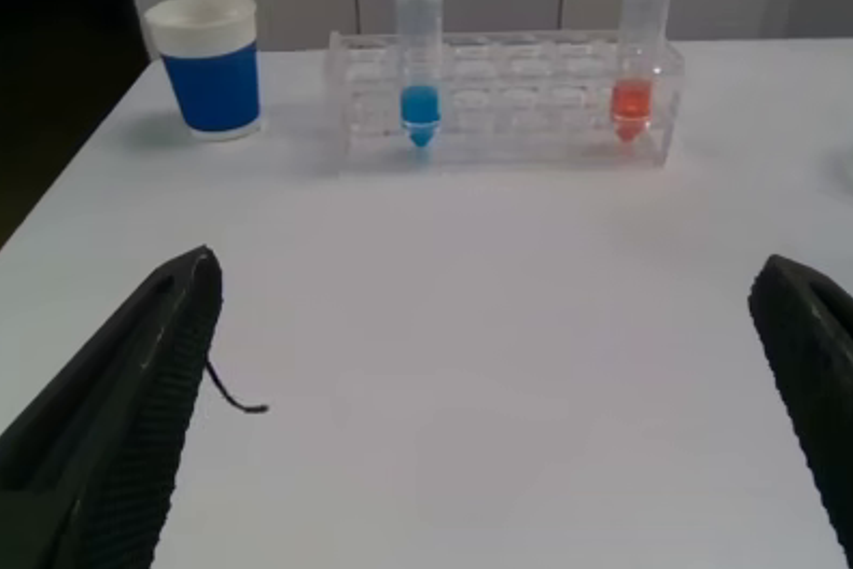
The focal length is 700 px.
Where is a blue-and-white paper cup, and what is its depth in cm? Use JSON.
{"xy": [201, 24], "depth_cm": 47.3}
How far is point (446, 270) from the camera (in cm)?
40.4
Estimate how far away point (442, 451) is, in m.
0.30
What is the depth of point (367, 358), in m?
0.35
